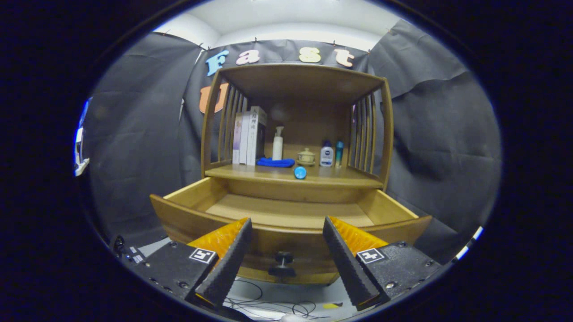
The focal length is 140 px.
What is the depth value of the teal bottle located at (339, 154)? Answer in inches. Depth: 26.2 inches.
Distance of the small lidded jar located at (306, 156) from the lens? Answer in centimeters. 61.9 centimeters, roughly.
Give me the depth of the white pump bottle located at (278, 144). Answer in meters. Roughly 0.652 meters.
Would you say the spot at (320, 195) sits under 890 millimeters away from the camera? Yes
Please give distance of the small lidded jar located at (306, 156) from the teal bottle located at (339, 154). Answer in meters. Best guess: 0.175 meters.
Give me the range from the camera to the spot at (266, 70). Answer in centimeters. Depth: 35.6 centimeters.
